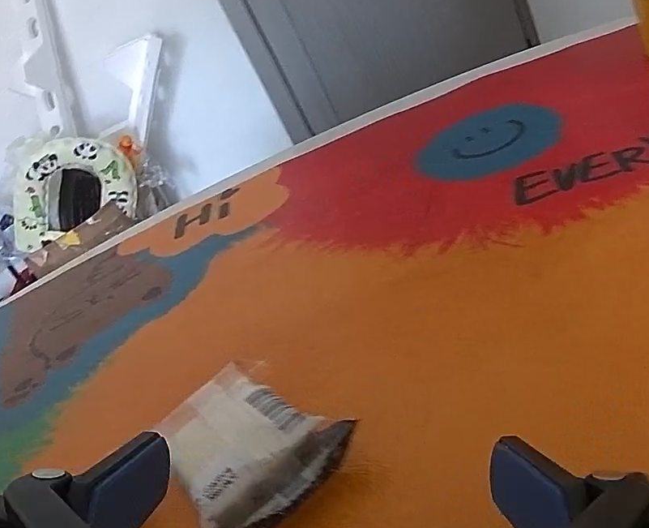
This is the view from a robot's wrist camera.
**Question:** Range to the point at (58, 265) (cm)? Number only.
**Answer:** 167.7

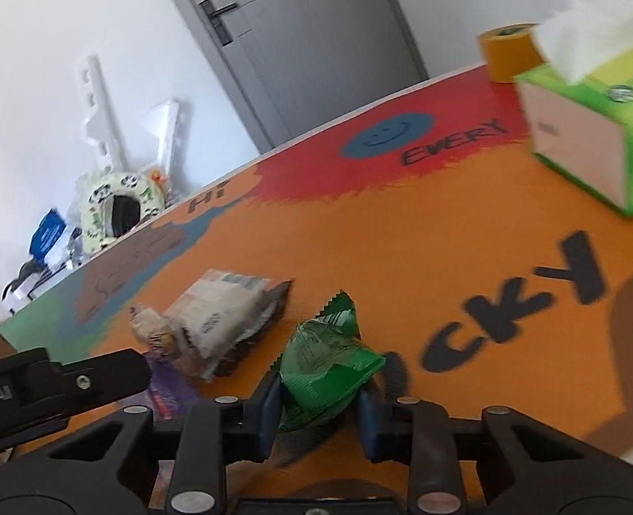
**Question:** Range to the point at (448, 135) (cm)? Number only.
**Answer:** 33.0

